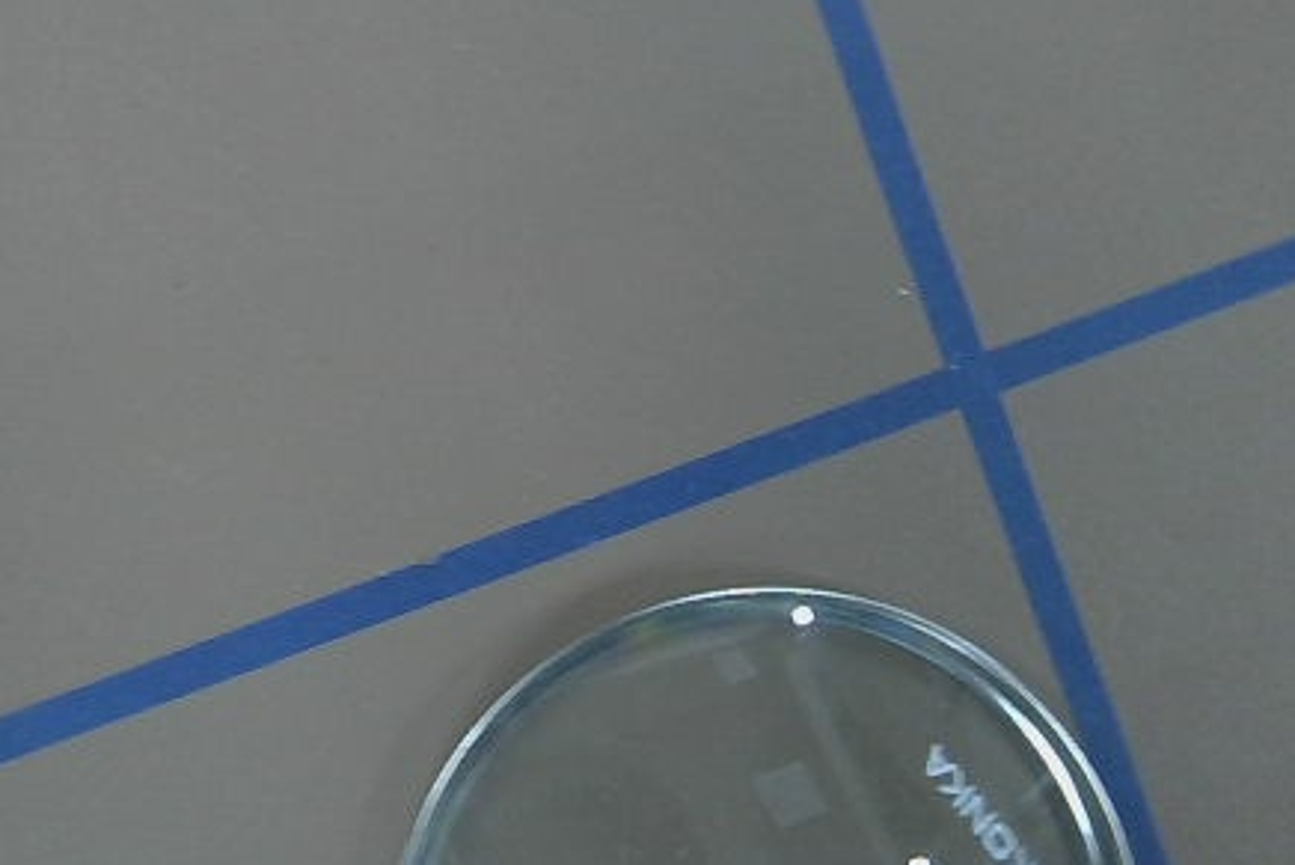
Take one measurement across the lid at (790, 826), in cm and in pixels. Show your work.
Physical size ≈ 16.4 cm
Endpoints: (417, 826), (1118, 826)
Size in pixels = 1118 - 417 = 701 px
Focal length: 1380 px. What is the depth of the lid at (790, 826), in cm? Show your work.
Depth = focal length * physical size / size in pixels = 1380 * 16.4 / 701 = 32.3 cm
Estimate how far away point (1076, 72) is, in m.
0.322
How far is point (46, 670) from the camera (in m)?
0.309
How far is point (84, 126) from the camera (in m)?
0.308
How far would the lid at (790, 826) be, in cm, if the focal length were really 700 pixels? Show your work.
Depth = focal length * physical size / size in pixels = 700 * 16.4 / 701 = 16.4 cm
